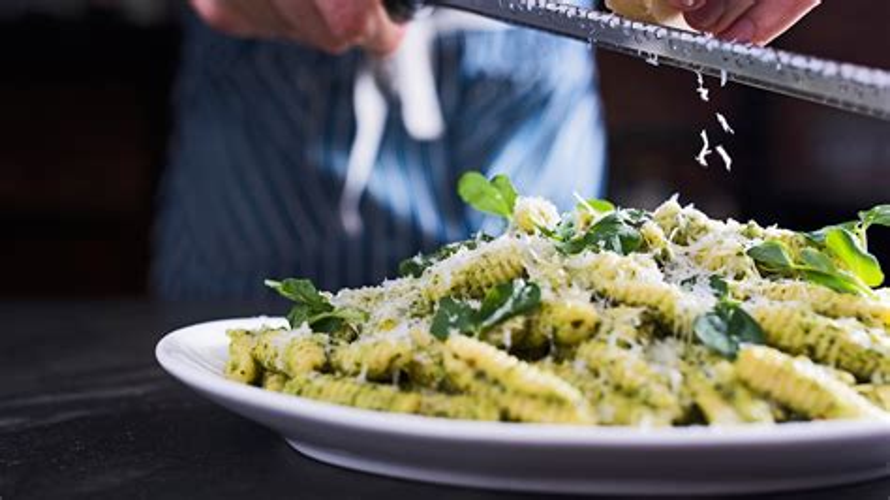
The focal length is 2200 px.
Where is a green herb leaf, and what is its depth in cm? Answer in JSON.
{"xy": [487, 312], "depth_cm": 76.3}
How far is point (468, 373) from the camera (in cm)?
73.9
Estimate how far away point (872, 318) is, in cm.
79.1
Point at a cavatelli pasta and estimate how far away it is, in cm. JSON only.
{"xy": [513, 384], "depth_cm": 72.2}
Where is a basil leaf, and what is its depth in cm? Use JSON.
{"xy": [314, 307], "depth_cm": 84.8}
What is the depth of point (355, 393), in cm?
75.5
